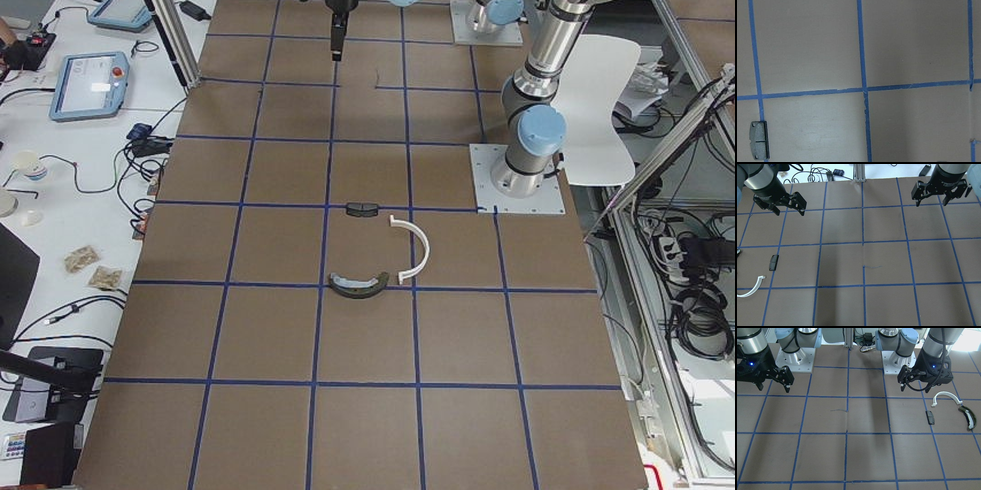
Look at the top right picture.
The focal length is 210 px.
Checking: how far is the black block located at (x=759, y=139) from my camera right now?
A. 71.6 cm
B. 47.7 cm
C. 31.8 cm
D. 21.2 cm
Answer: B. 47.7 cm
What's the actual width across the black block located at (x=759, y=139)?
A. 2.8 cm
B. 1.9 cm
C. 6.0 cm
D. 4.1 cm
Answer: D. 4.1 cm
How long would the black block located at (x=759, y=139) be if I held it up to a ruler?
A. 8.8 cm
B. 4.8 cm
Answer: A. 8.8 cm
